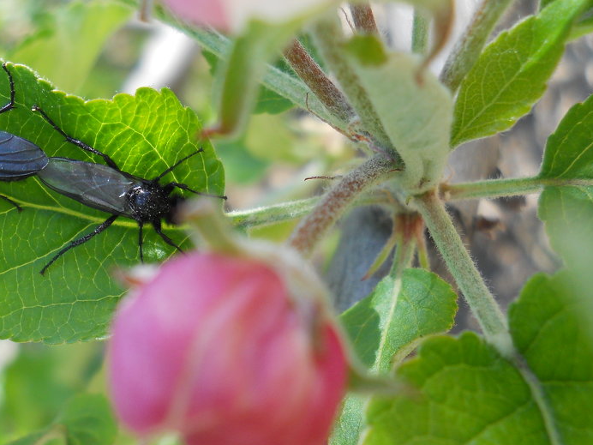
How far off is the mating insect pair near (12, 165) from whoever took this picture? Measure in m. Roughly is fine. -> 0.08 m
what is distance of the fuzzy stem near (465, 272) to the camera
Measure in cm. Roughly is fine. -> 7 cm
